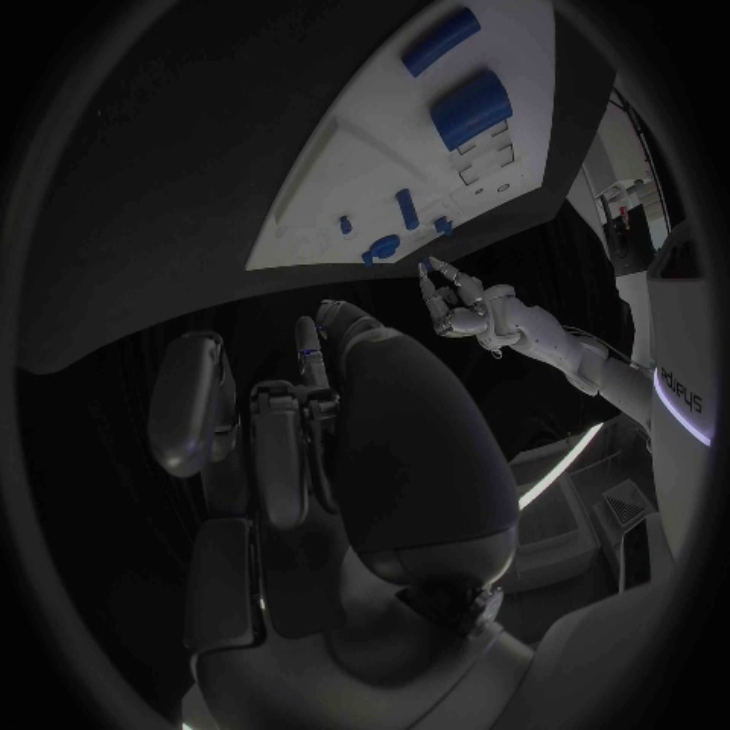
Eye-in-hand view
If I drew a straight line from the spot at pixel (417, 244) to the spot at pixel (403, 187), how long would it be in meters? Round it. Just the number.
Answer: 0.24
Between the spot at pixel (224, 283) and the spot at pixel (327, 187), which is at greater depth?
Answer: spot at pixel (224, 283)
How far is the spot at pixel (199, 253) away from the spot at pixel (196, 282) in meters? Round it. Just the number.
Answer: 0.06
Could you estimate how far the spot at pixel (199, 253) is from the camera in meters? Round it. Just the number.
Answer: 0.18
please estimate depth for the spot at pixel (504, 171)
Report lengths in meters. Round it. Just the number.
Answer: 0.19
